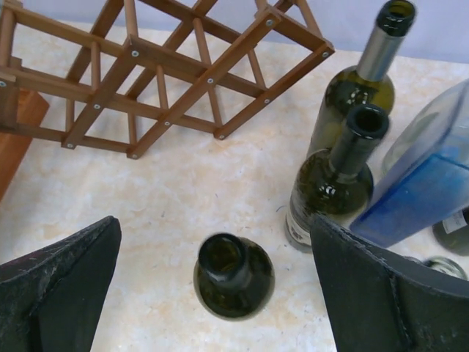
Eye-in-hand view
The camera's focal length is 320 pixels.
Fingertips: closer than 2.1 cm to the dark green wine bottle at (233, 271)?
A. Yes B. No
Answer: B
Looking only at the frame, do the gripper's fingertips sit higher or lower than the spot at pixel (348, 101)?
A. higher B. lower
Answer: B
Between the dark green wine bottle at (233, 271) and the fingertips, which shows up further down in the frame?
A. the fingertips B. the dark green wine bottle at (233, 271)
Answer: B
